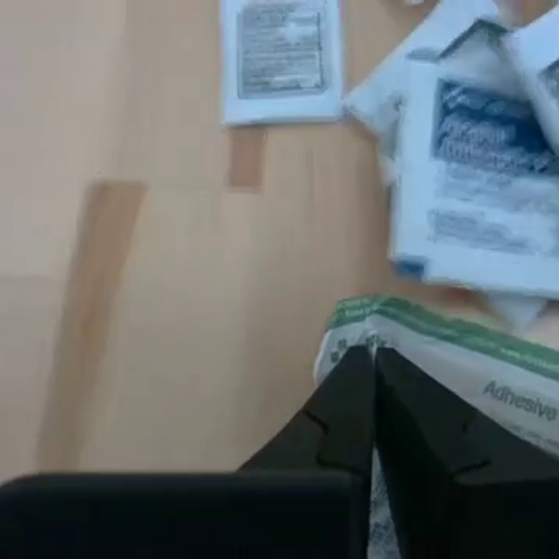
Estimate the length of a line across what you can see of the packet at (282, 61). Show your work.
True span ≈ 3.1 cm
Edges: (223, 63), (343, 60)
Span in pixels = √((343 - 223)² + (63 - 60)²) = 120 px
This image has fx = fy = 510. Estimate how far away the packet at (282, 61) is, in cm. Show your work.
Depth = focal length · true span / span in pixels = 510 · 3.1 / 120 = 13.2 cm
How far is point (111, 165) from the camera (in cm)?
12.7
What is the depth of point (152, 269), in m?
0.12
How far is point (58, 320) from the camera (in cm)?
11.9
